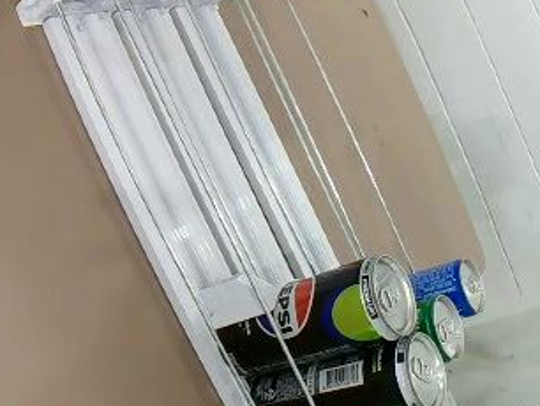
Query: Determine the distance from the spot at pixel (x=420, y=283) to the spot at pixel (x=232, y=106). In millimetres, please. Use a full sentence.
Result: Measured in 3D, the distance from the spot at pixel (x=420, y=283) to the spot at pixel (x=232, y=106) is 227 mm.
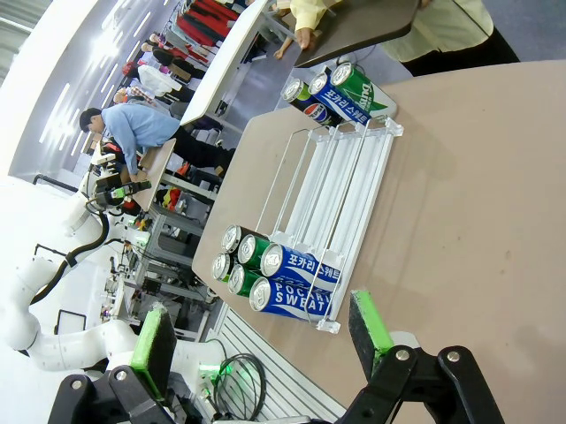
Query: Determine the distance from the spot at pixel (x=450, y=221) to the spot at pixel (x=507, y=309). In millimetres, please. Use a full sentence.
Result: Measured in 3D, the distance from the spot at pixel (x=450, y=221) to the spot at pixel (x=507, y=309) is 152 mm.
